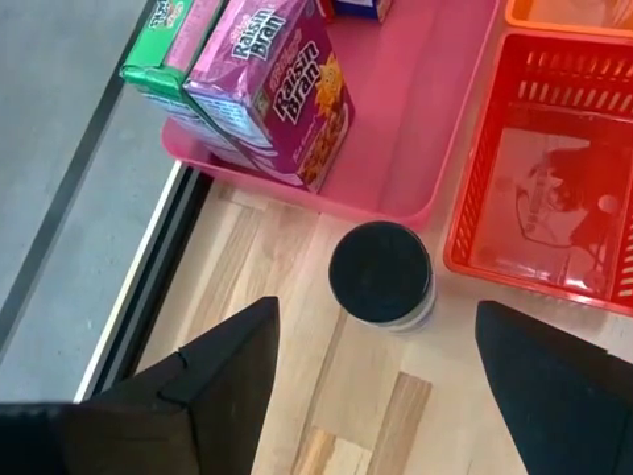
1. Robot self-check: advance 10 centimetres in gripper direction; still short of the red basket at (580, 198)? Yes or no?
Yes
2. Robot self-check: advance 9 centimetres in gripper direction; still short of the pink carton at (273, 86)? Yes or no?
Yes
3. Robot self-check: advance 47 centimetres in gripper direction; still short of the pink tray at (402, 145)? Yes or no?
No
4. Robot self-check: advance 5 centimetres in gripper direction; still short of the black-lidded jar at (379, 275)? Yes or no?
Yes
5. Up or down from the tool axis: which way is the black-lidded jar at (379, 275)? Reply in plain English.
In the gripper's own frame, pointing straight at the black-lidded jar at (379, 275) requires the gripper to move down.
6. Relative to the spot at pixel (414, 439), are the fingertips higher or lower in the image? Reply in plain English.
In the image, the fingertips appear higher than the spot at pixel (414, 439).
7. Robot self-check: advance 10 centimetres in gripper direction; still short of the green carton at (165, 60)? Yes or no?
Yes
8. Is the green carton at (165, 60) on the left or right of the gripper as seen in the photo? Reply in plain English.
For alignment with the green carton at (165, 60), the direction of travel is left.
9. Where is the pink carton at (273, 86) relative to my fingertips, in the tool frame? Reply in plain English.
Using the gripper's own axes, the move from the fingertips to the pink carton at (273, 86) is 4.5 centimetres left, 5.6 centimetres up and 13.6 centimetres forward.
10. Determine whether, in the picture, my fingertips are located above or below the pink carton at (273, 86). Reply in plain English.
In the picture, the fingertips are below the pink carton at (273, 86).
